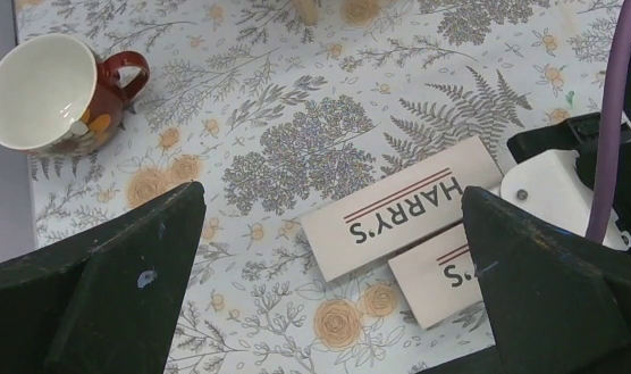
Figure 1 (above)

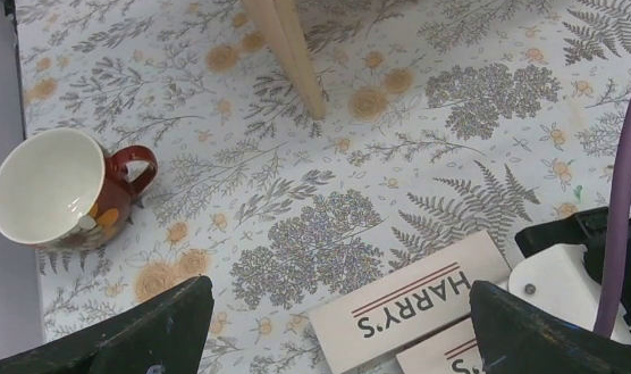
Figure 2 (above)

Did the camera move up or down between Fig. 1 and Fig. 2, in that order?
Up
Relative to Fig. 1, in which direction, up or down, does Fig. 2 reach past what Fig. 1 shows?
Up
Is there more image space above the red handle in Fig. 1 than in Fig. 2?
No
